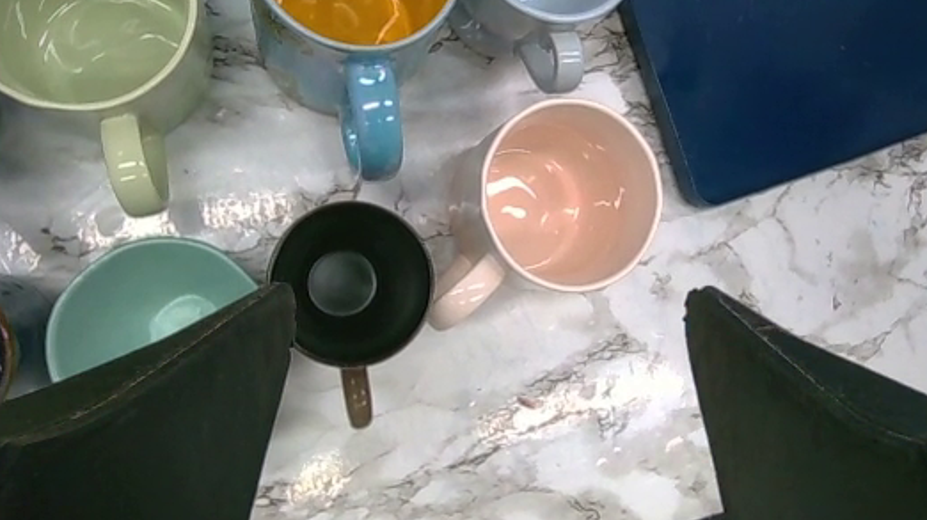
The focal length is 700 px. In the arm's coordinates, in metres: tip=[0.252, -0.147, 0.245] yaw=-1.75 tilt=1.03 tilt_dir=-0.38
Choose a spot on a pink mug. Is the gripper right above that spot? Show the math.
Pink mug: pixel (558, 194)
Spot straight below the gripper: (377, 305)
Gap right in the picture ≈ 0.104 m
Gap up in the picture ≈ 0.062 m
Picture right, in the arm's axes = (cos(yaw), sin(yaw)) = (cos(-1.75), sin(-1.75)) = (-0.178, -0.984)
Picture up, in the arm's axes = (-sin(yaw), cos(yaw)) = (0.984, -0.178)
Move = gap right × picture right + gap up × picture up = 0.104 × (-0.178, -0.984) + 0.062 × (0.984, -0.178) = (0.042, -0.113) m
Target = tip + move = (0.252, -0.147) + (0.042, -0.113) = (0.294, -0.260) m
Length of the move = √(0.042² + (-0.113)²) = 0.121 m
Lined up (within 0.02 m)? 0.121 ≥ 0.02, so no
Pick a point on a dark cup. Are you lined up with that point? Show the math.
Dark cup: pixel (357, 268)
Spot straight below the gripper: (377, 305)
Gap right in the picture ≈ -0.008 m
Gap up in the picture ≈ 0.019 m
Picture right, in the arm's axes = (cos(yaw), sin(yaw)) = (cos(-1.75), sin(-1.75)) = (-0.178, -0.984)
Picture up, in the arm's axes = (-sin(yaw), cos(yaw)) = (0.984, -0.178)
Move = gap right × picture right + gap up × picture up = -0.008 × (-0.178, -0.984) + 0.019 × (0.984, -0.178) = (0.020, 0.004) m
Target = tip + move = (0.252, -0.147) + (0.020, 0.004) = (0.272, -0.143) m
Length of the move = √(0.020² + 0.004²) = 0.02040 m
Lined up (within 0.02 m)? 0.02040 ≥ 0.02, so no
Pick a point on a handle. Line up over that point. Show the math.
Handle: pixel (132, 144)
Spot straight below the gripper: (377, 305)
Gap right in the picture ≈ -0.102 m
Gap up in the picture ≈ 0.062 m
Picture right, in the arm's axes = (cos(yaw), sin(yaw)) = (cos(-1.75), sin(-1.75)) = (-0.178, -0.984)
Picture up, in the arm's axes = (-sin(yaw), cos(yaw)) = (0.984, -0.178)
Move = gap right × picture right + gap up × picture up = -0.102 × (-0.178, -0.984) + 0.062 × (0.984, -0.178) = (0.079, 0.089) m
Target = tip + move = (0.252, -0.147) + (0.079, 0.089) = (0.331, -0.058) m
Length of the move = √(0.079² + 0.089²) = 0.119 m
Lined up before moving (within 0.02 m)? 0.119 ≥ 0.02, so no
